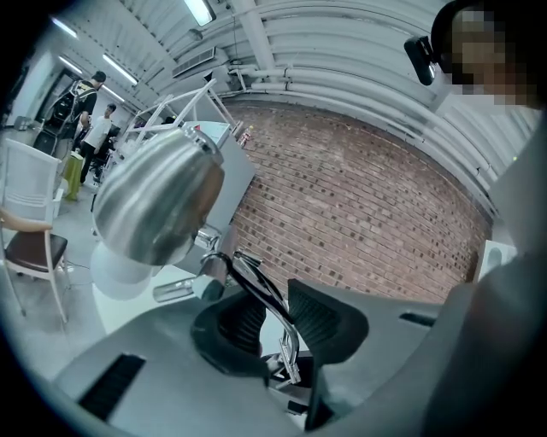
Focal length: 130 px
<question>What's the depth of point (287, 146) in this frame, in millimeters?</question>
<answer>1234 mm.</answer>
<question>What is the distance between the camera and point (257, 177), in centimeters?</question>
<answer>125.1 cm.</answer>
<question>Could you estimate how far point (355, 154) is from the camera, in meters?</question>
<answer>1.057 m.</answer>
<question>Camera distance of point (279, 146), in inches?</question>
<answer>49.4 in.</answer>
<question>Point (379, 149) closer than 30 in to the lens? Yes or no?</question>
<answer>No.</answer>
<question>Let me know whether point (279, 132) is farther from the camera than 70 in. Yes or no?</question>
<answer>No.</answer>
